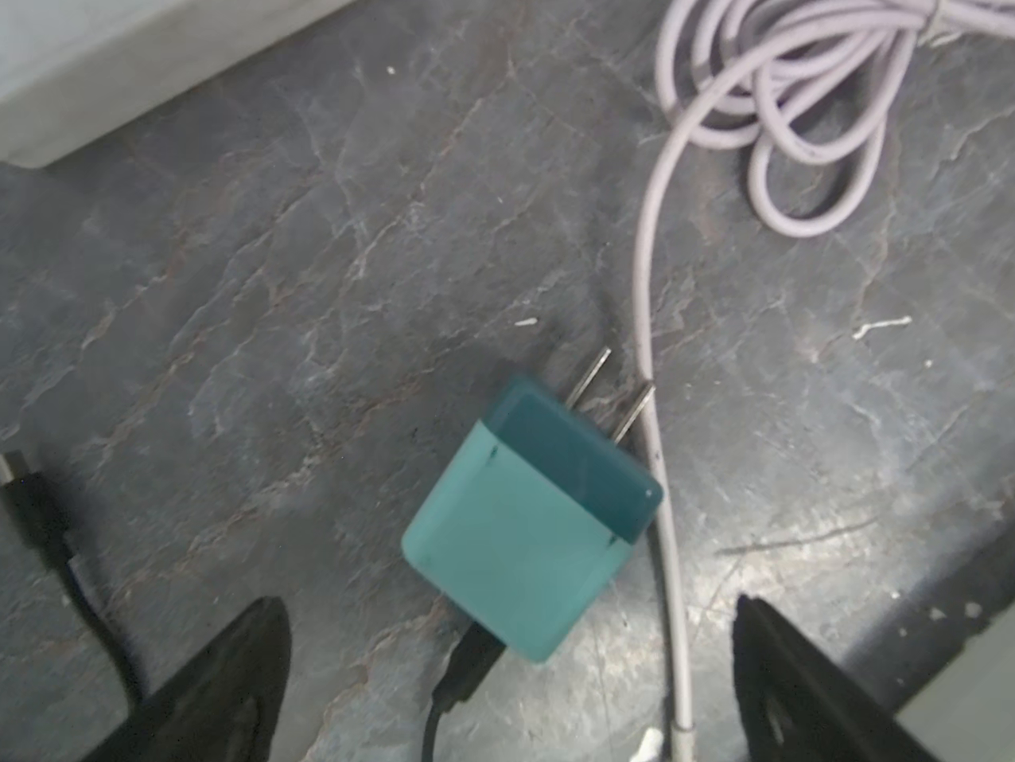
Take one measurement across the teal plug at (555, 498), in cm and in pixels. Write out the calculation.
Physical size ≈ 4.1 cm
Endpoints: (469, 433), (630, 554)
Size in the image = √((630 − 469)² + (554 − 433)²) = 201 px
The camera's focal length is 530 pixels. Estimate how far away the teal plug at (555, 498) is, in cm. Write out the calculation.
Depth = focal length × physical size / size in the image = 530 × 4.1 / 201 = 10.8 cm
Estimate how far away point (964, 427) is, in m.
0.136
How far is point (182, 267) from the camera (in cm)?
14.1
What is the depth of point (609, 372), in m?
0.138
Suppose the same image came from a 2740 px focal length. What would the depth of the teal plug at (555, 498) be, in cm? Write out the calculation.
Depth = focal length × physical size / size in the image = 2740 × 4.1 / 201 = 55.9 cm
